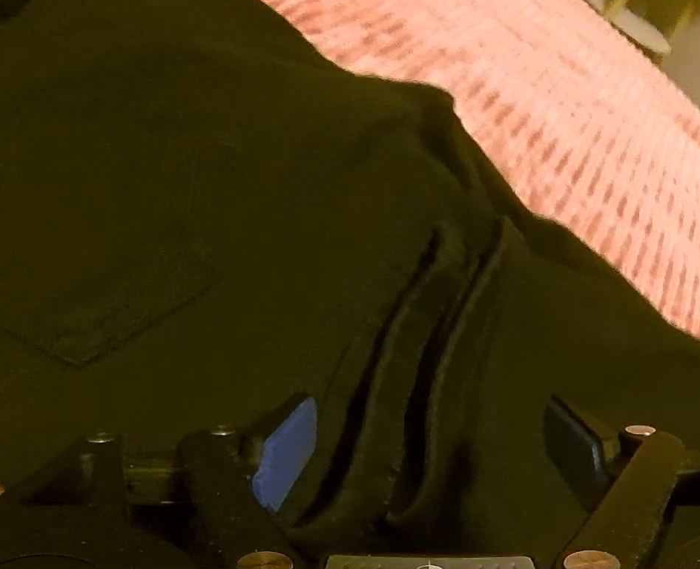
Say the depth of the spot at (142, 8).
7.9 in.
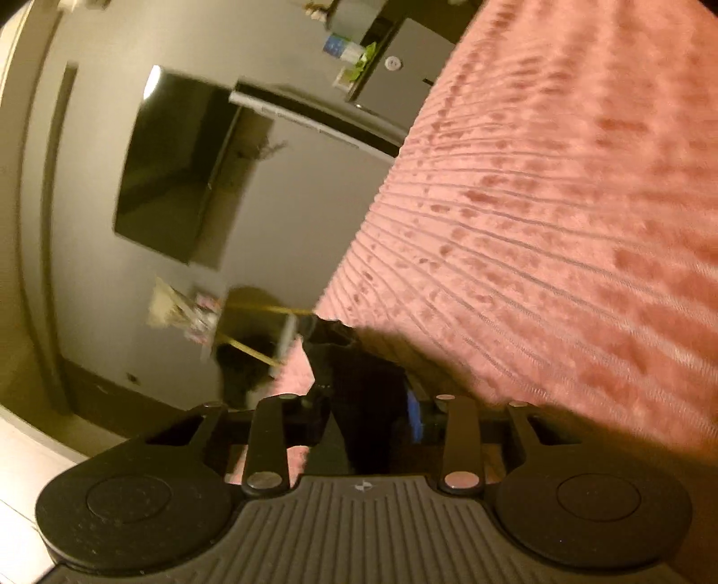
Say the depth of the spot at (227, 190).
62.0 in.
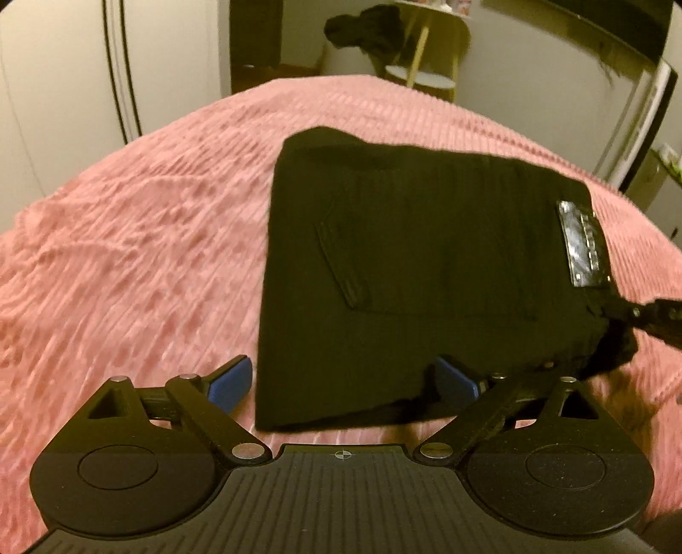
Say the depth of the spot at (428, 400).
6.1 in.
